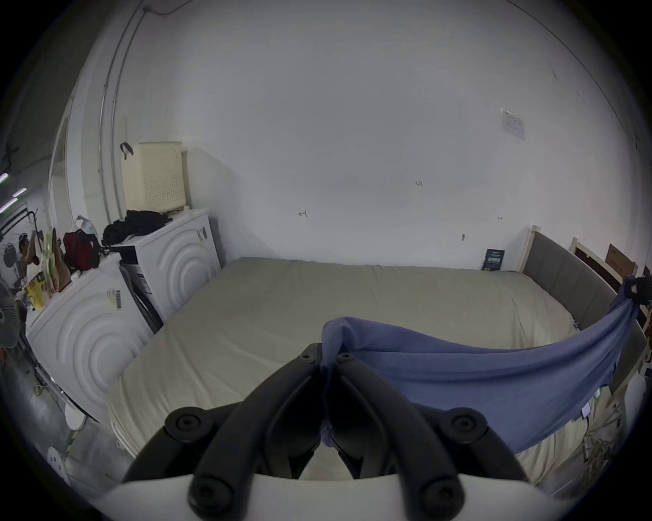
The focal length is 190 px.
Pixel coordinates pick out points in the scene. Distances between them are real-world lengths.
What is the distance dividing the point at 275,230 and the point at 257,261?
229mm

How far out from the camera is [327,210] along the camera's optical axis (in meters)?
1.08

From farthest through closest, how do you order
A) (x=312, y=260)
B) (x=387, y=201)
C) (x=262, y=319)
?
(x=312, y=260)
(x=387, y=201)
(x=262, y=319)

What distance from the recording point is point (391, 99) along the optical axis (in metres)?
0.74

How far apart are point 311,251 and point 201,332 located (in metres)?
0.79

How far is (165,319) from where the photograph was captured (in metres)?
0.71

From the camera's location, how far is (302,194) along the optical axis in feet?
3.51

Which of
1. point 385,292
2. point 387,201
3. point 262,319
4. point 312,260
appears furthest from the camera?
point 312,260

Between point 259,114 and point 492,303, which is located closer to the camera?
point 492,303

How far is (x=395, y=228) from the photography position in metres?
1.06

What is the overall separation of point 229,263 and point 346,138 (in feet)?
3.29

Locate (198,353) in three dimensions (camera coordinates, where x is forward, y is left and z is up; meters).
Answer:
(0.518, 0.436, -0.319)

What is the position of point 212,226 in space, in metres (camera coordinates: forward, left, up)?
(1.262, 0.843, 0.261)

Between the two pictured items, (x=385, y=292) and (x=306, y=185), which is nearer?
(x=385, y=292)

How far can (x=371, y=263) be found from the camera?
118.0cm

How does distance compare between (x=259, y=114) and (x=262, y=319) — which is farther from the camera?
(x=259, y=114)

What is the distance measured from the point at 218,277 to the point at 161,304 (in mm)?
353

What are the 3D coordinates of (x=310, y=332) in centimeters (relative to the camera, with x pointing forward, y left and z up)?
(64.2, 5.3, -24.9)

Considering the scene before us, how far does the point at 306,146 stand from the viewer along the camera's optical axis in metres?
0.94

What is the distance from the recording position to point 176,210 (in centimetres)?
104.2

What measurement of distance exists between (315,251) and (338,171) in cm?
50.4

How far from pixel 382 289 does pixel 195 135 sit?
1.56 meters

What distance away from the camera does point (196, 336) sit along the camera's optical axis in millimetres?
586
